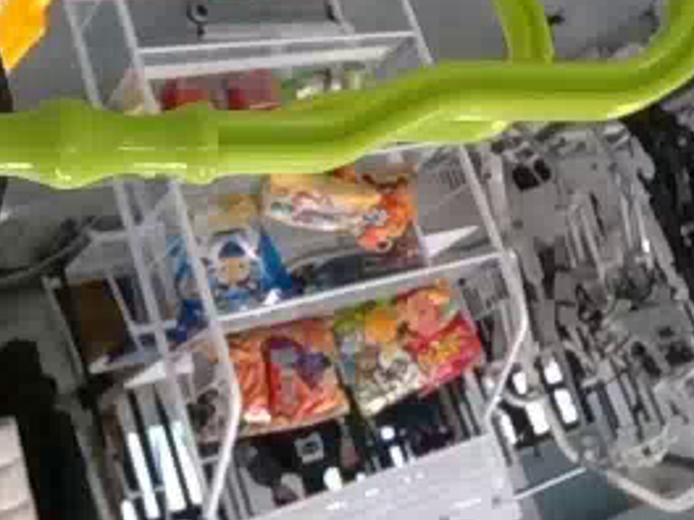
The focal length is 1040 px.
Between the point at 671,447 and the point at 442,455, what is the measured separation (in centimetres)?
202.7

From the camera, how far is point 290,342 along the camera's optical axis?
2.139 meters

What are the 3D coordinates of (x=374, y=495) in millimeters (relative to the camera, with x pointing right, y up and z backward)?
(56, -476, -2184)

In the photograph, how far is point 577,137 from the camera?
184.94 inches

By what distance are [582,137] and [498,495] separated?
106.57 inches

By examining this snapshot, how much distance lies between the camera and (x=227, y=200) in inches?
82.10

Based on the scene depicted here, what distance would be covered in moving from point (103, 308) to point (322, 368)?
246.1 centimetres

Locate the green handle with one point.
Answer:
(306, 132)

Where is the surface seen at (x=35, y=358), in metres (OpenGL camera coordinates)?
(-1.149, -0.355, -3.875)

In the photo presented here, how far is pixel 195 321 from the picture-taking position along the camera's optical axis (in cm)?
203.0

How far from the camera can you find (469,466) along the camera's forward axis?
2.325m

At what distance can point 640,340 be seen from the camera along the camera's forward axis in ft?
12.360

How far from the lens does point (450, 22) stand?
3.382 metres

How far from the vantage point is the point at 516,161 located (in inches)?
186.27
